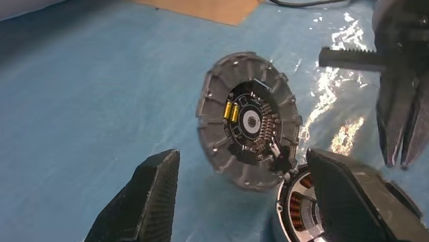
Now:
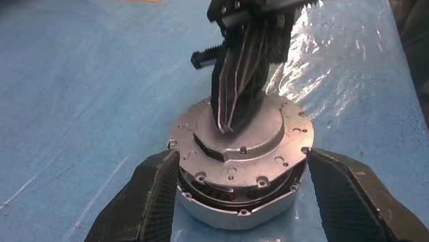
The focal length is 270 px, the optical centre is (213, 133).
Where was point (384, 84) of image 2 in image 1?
out of view
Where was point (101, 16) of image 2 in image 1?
[181, 34]
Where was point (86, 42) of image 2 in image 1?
[168, 61]
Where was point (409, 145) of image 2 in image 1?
out of view
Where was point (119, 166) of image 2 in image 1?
[212, 206]
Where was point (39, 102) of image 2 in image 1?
[127, 121]
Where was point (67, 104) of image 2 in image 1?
[155, 127]
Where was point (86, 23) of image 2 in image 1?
[167, 40]
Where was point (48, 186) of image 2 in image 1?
hidden
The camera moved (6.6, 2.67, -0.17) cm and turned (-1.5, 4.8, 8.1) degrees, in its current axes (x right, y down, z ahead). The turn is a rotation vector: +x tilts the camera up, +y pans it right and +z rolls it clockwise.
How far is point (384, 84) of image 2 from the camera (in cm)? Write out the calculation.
In image 1: out of view, so can't triangulate
Estimated depth ≈ 28.0 cm
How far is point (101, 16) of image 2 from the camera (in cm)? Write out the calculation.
In image 1: (181, 34)
Lens distortion: small
Corrected for the turn = (181, 34) rotated by (1.5, -4.8, -8.1) degrees = (143, 32)
Shift in x = 143 − 101 = 42 px
Pixels from centre = 143 − 213 = -70 px
Depth = (focal length × move right − pixels from centre × move ahead) ÷ shift = (270 × 6.6 − (-70) × (-0.17)) ÷ 42 = (1782 − 11.9) ÷ 42 = 1770.1 ÷ 42 = 42.1 cm
